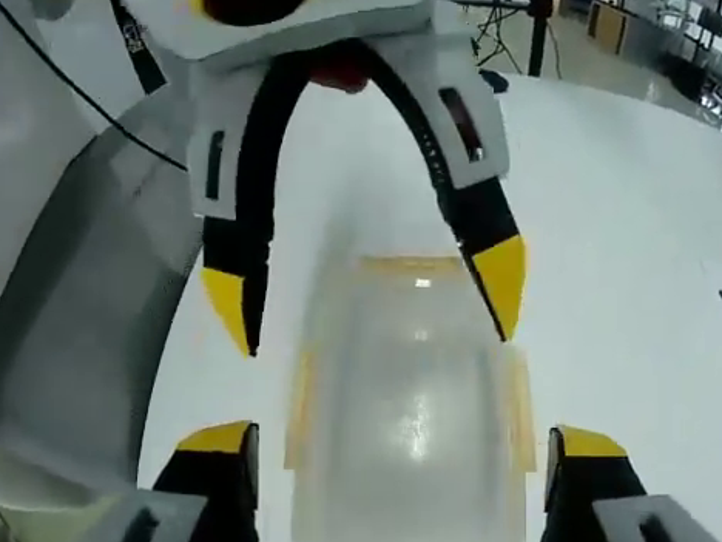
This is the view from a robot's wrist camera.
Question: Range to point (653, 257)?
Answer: 9.3 in

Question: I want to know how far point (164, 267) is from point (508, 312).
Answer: 13.8 in

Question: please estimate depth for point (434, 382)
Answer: 8.6 in

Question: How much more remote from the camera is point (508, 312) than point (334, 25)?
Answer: 1.9 in

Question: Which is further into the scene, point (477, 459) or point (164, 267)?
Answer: point (164, 267)

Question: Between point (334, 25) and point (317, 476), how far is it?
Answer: 9.6 in

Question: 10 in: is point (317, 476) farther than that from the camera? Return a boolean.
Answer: false

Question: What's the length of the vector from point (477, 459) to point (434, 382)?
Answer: 2.6 in

